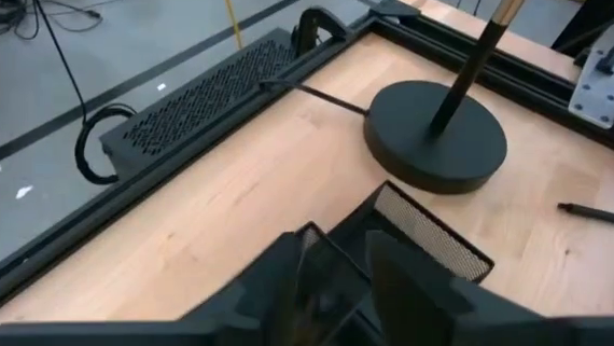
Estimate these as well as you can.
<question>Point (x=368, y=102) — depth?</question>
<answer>~43.1 cm</answer>
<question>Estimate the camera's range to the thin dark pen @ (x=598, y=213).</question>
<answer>~36.1 cm</answer>
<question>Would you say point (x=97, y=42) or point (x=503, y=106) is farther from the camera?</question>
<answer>point (x=97, y=42)</answer>
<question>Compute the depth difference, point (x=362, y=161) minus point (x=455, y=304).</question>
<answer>~31.3 cm</answer>
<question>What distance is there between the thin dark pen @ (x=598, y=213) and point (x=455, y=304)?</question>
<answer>~40.5 cm</answer>
